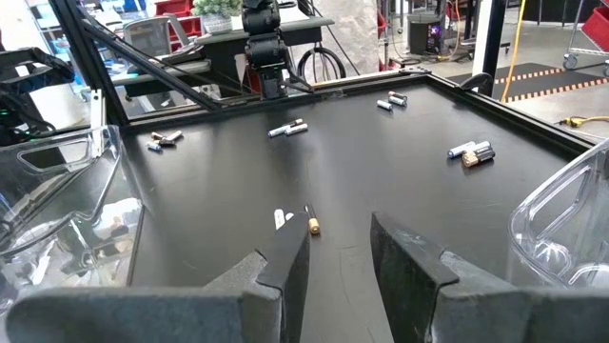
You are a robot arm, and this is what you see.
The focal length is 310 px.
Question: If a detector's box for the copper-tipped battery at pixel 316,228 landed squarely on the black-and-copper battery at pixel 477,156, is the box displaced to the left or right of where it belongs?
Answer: right

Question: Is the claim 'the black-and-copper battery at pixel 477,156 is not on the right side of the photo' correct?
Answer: no

